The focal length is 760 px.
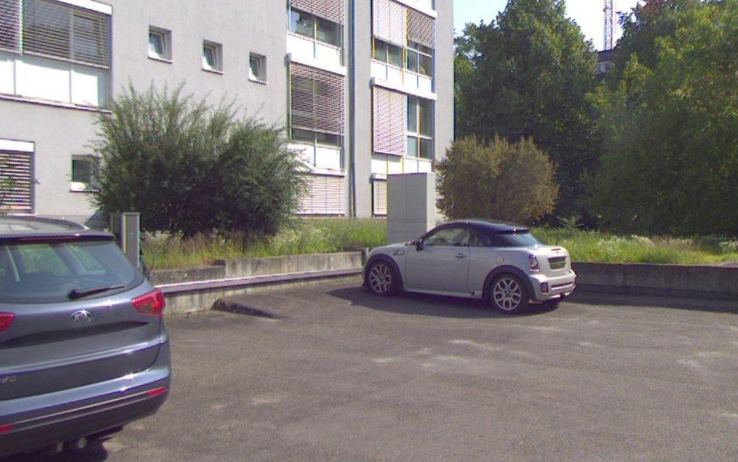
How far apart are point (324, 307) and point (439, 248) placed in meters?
2.18

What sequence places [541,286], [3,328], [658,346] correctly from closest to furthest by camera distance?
[3,328]
[658,346]
[541,286]

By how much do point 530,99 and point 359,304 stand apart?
27062 mm

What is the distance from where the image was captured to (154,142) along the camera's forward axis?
13215 millimetres

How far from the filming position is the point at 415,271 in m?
12.6

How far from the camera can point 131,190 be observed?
12360 mm

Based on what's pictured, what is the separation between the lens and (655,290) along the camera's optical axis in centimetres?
1256

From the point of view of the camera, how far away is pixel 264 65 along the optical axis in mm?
21108

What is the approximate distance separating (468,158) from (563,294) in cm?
1238

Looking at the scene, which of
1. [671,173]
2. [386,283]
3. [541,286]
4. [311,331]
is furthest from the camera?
[671,173]

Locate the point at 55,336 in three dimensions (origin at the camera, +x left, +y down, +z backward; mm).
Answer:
(1751, 565, -4281)

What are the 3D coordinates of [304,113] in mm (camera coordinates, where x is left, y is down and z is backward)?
(1923, -3378, -22558)

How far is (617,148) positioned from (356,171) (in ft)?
26.8

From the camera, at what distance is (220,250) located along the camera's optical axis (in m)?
12.6

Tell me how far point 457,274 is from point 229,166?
428cm

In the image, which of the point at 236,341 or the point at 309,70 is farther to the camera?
the point at 309,70

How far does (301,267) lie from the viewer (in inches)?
543

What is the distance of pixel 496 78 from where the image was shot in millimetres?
37769

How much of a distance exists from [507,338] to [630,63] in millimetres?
16257

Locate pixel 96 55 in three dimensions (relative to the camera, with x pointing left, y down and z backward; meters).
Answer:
(5.95, -3.68, -16.63)

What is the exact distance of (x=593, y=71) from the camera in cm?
3747

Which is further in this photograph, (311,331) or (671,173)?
(671,173)

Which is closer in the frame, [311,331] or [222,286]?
[311,331]
